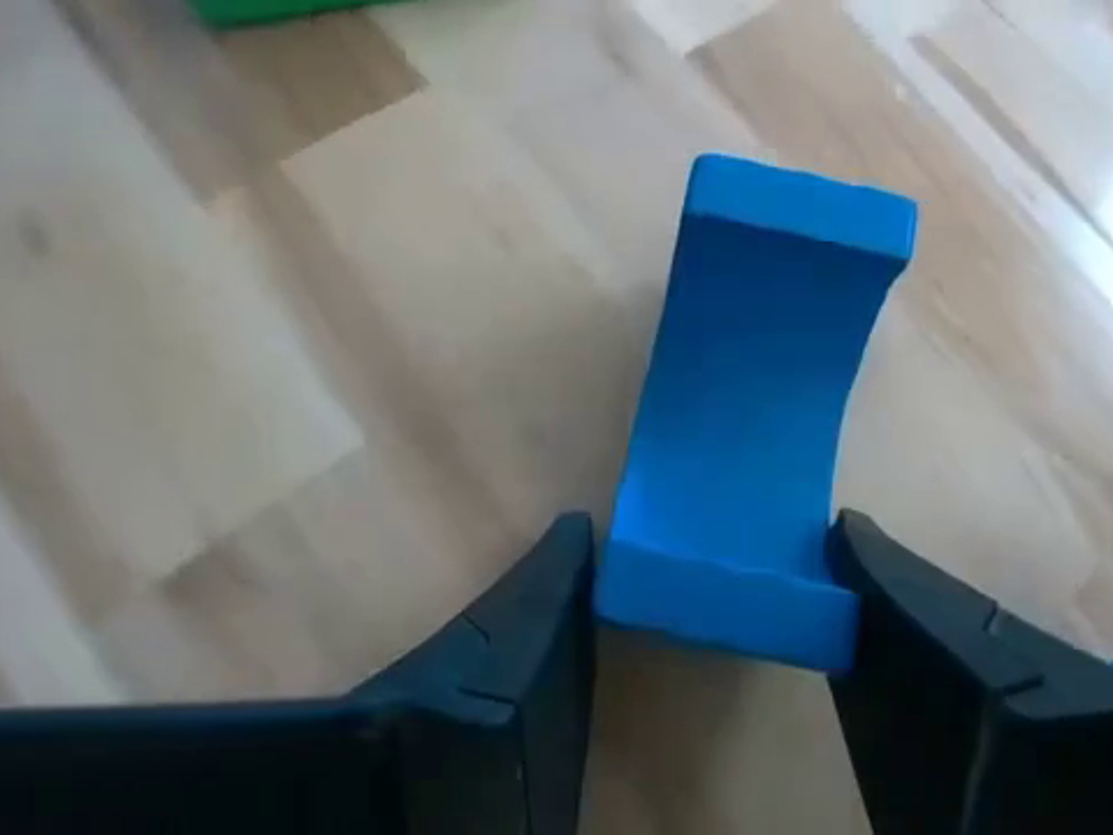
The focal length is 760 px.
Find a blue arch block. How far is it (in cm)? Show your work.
Location: (796, 240)
Edge pixels: (718, 646), (820, 179)
Size in the image = √((820 - 718)² + (646 - 179)²) = 478 px
Actual size ≈ 6.2 cm
Depth = focal length · actual size / size in the image = 760 · 6.2 / 478 = 9.9 cm
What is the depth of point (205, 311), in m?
0.110
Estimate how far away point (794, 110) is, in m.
0.138
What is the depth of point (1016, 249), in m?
0.137
